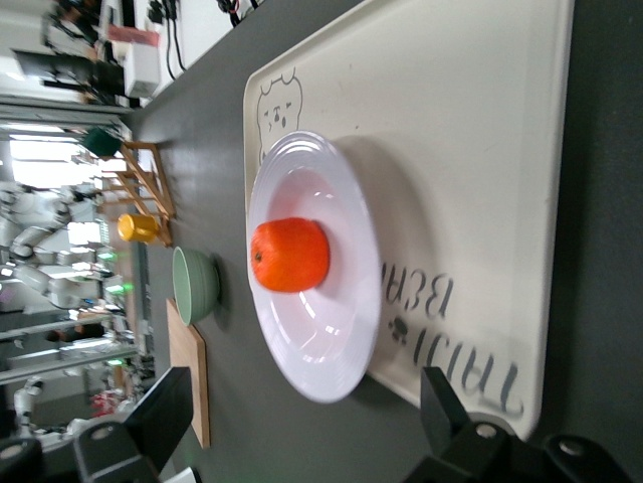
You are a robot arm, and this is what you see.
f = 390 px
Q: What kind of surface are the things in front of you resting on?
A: A dark grey tabletop
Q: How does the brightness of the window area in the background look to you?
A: Very bright and washed out
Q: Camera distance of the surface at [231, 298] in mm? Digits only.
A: 607
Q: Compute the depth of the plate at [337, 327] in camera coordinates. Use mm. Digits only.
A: 336
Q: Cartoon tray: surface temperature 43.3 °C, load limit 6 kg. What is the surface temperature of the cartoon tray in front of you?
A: 43.3 °C
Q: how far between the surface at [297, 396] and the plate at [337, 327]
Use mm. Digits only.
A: 142
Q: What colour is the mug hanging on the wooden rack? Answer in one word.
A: Yellow
